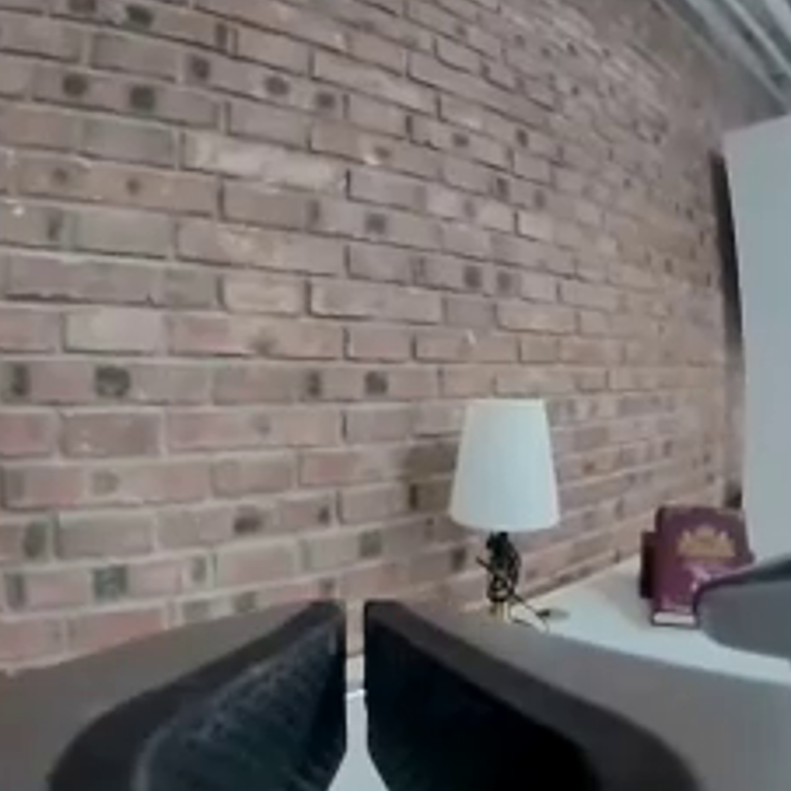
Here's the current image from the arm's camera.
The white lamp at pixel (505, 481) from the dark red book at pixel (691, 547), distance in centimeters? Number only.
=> 41.7
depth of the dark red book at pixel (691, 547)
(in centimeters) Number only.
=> 76.5
